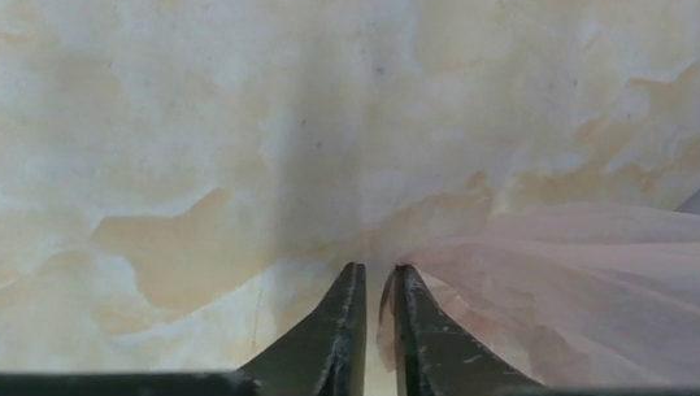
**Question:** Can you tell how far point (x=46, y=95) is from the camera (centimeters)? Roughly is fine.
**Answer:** 12

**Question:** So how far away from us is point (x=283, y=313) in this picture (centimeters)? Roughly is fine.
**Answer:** 15

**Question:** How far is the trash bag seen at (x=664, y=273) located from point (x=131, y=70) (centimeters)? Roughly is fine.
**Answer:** 16

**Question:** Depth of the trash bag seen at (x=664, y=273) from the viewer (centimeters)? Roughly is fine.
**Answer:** 17

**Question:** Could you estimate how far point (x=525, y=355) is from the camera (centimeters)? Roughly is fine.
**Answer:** 17

